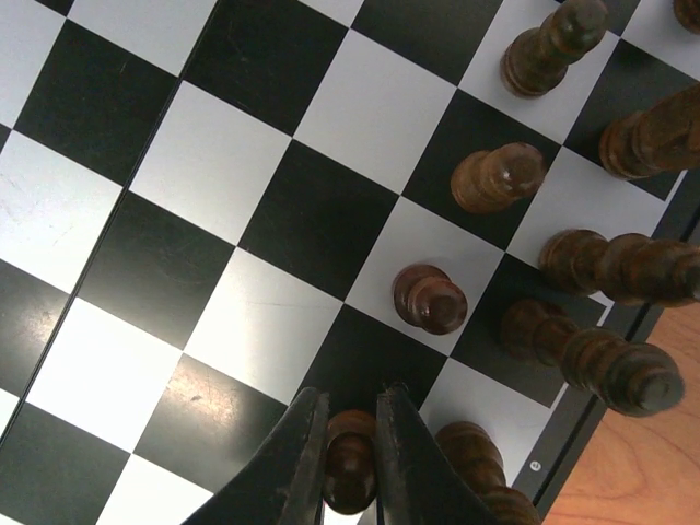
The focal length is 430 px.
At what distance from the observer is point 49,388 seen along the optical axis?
113 millimetres

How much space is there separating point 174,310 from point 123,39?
0.070m

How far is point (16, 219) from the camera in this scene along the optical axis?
0.110 meters

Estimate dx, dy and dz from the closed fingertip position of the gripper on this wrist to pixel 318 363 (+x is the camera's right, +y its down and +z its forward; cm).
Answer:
(-0.9, -0.7, 1.8)

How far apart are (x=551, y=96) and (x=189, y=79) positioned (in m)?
0.094

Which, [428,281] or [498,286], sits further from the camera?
[498,286]

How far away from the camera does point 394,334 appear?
0.373 feet

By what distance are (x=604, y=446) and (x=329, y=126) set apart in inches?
5.08

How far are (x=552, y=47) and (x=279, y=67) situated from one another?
0.211 ft

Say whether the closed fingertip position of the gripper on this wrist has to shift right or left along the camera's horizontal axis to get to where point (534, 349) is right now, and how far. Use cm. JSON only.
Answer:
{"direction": "right", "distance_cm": 4.2}

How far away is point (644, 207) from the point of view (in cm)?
11.3

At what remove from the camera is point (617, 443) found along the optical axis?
0.134 metres

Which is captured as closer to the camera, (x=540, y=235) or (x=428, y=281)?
(x=428, y=281)

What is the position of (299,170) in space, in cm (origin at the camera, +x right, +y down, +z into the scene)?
(-1.3, -2.4, 11.1)

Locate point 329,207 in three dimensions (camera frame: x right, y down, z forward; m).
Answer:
(-0.005, -0.014, 0.111)

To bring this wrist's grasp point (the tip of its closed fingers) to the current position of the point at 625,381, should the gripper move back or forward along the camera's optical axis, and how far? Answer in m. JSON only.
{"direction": "back", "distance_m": 0.027}

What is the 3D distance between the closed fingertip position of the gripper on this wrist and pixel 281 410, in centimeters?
2.8

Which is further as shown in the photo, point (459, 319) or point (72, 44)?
point (72, 44)

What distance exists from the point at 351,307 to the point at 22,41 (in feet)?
0.354

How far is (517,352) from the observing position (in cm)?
10.8

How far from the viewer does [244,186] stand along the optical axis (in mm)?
111

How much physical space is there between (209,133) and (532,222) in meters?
0.087

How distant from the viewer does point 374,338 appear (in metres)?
0.114

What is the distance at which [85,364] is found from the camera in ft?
0.370

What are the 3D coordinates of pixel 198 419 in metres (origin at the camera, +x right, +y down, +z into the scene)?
(-0.041, 0.042, 0.114)
